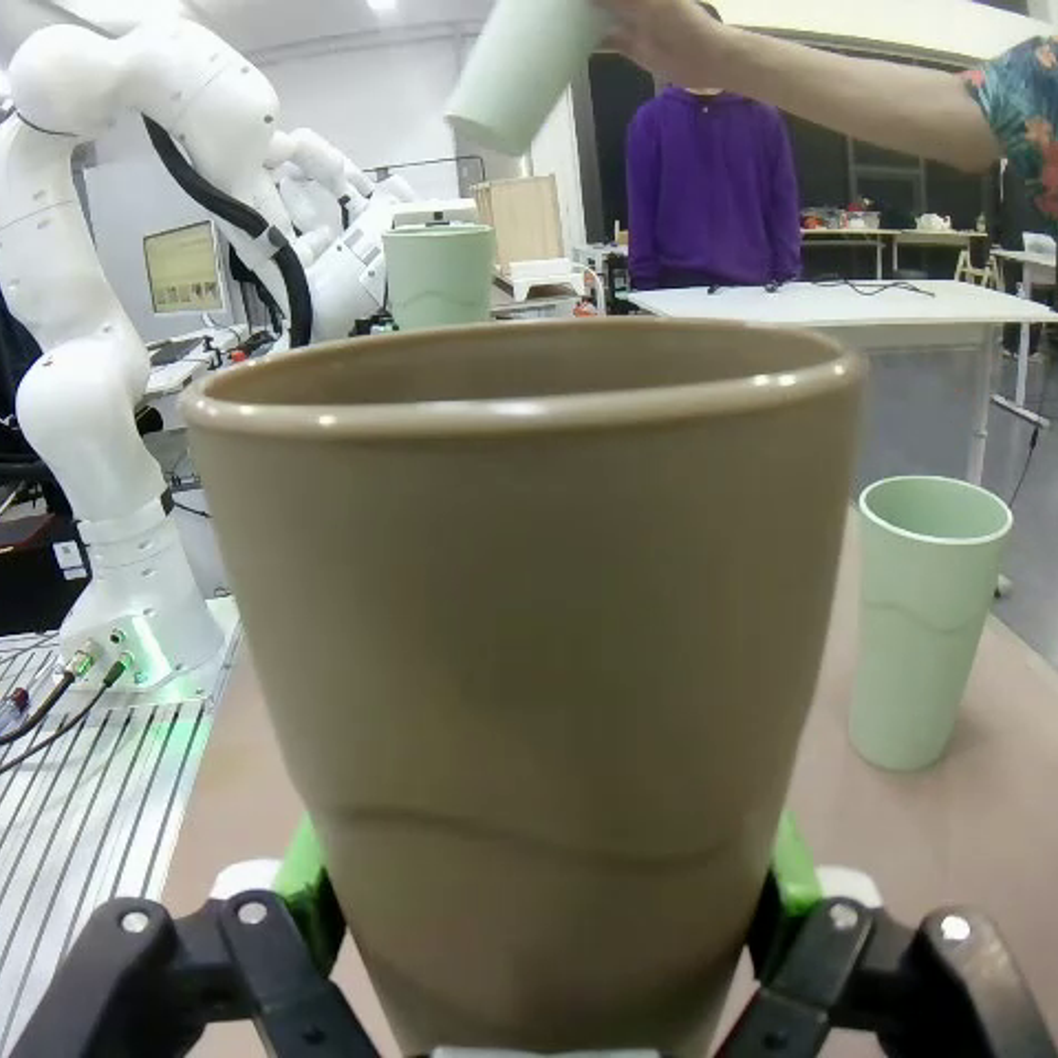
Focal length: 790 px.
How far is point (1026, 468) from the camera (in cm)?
293.6
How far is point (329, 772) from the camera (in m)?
0.085
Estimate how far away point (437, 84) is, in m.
5.132
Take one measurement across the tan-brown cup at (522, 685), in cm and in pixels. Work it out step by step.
True size: about 6.3 cm
Opposite edges: (263, 684), (812, 688)
Size in pixels = sqrt((812 - 263)^2 + (688 - 684)^2) = 549 px
